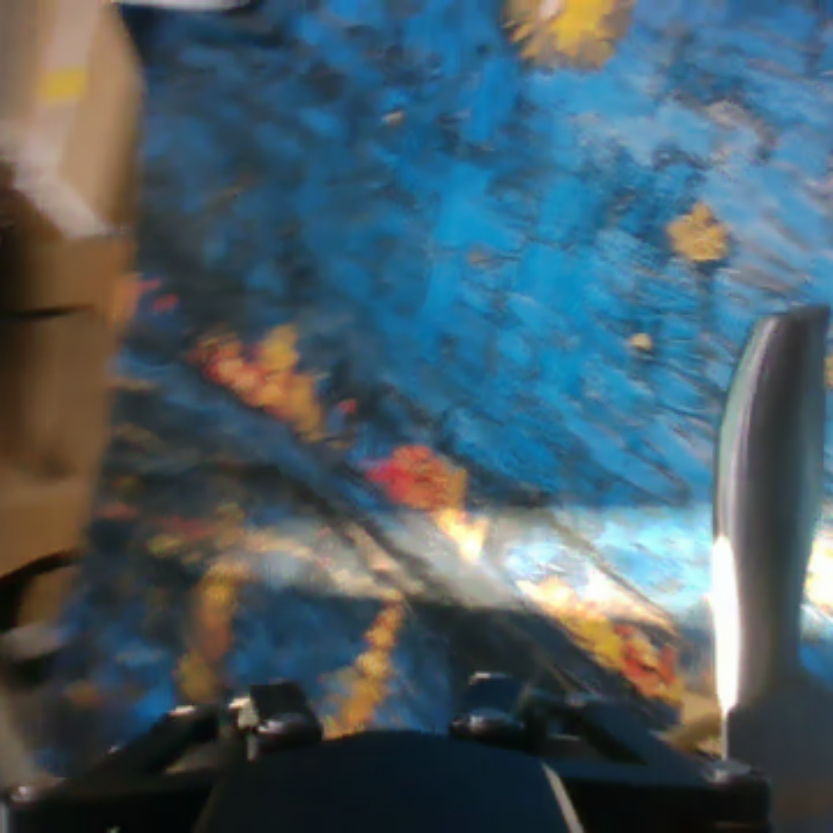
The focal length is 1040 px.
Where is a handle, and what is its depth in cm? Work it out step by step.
Position in the image: (771, 438)
Opposite edges: (761, 694), (774, 314)
Span in pixels = √((774 − 761)² + (694 − 314)²) = 380 px
True span ≈ 11.4 cm
Distance from the camera = focal length × true span ÷ span in pixels = 1040 × 11.4 ÷ 380 = 31.2 cm
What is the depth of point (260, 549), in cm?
64.0
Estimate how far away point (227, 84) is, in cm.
62.1
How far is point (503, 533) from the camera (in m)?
0.496
